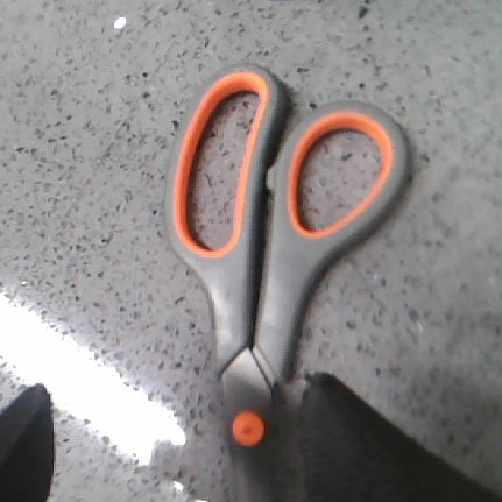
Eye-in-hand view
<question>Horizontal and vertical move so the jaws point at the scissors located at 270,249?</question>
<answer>3.0 centimeters right, 1.1 centimeters up</answer>
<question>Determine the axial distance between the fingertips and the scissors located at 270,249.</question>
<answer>approx. 7.7 centimeters</answer>
